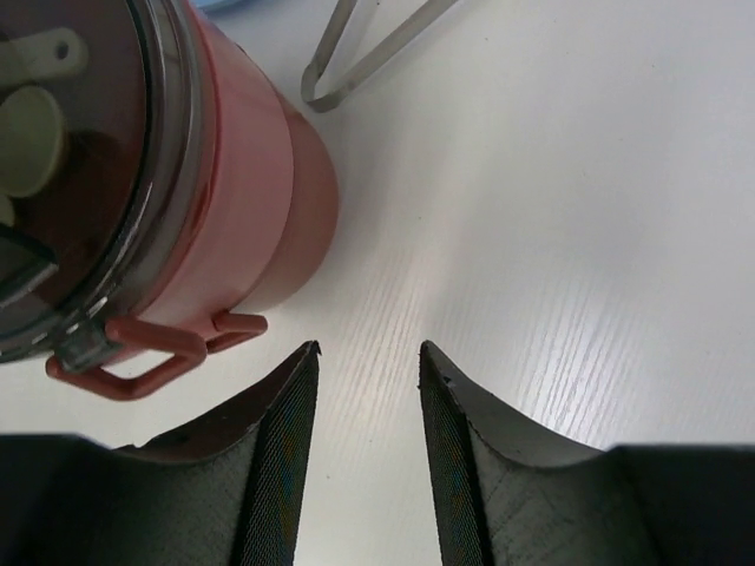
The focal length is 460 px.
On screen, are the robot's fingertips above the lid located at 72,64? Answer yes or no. No
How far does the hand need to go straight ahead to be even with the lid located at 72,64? 0.062m
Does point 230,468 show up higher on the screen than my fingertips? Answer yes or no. No
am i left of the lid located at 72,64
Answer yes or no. No
